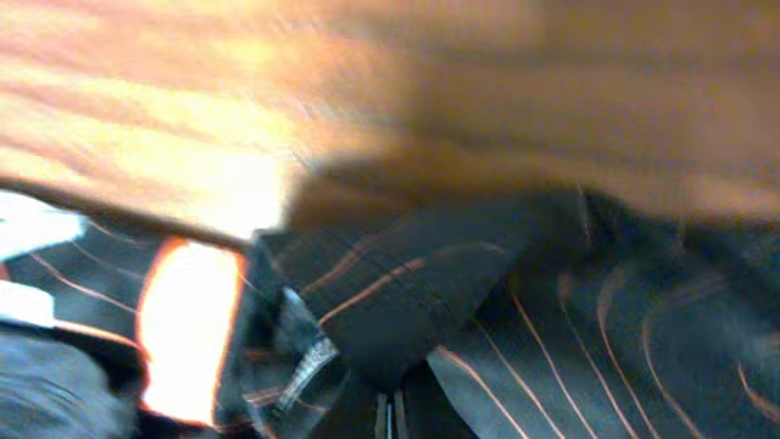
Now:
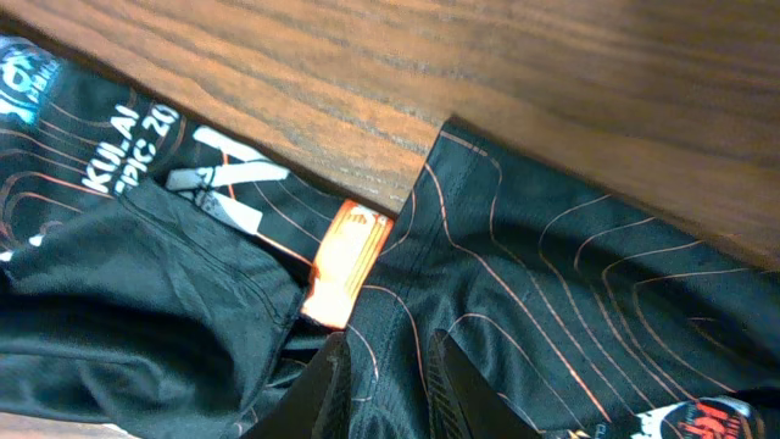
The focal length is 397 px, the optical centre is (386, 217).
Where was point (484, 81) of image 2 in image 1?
[323, 24]
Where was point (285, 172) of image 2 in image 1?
[80, 222]
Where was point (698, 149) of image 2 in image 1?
[646, 59]
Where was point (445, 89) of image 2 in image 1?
[271, 50]
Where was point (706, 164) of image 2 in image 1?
[660, 79]
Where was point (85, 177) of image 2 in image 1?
out of view
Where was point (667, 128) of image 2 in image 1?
[597, 38]
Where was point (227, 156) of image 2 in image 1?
out of view
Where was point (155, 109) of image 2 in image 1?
out of view
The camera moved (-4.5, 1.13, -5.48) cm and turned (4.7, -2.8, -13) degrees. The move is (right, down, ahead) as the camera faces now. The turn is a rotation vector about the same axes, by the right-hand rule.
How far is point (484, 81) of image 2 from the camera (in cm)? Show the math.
Match in image 1: (323, 24)
Lens distortion: small
Without the rotation = (323, 24) rotated by (-4.7, 2.8, 13) degrees = (384, 57)
Shift in x = 384 − 484 = -100 px
Pixels from centre = 384 − 386 = -2 px
Depth = (focal length × move right − pixels from centre × move ahead) / shift = (397 × (-4.5) − (-2) × (-5.48)) / (-100) = (-1786.5 − 10.96) / (-100) = -1797.46 / (-100) = 18.0 cm
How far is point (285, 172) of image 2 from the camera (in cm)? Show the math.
Match in image 1: (80, 222)
Lens distortion: small
Without the rotation = (80, 222) rotated by (-4.7, 2.8, 13) degrees = (113, 189)
Shift in x = 113 − 285 = -172 px
Pixels from centre = 113 − 386 = -273 px
Depth = (focal length × move right − pixels from centre × move ahead) / shift = (397 × (-4.5) − (-273) × (-5.48)) / (-172) = (-1786.5 − 1496.04) / (-172) = -3282.54 / (-172) = 19.1 cm
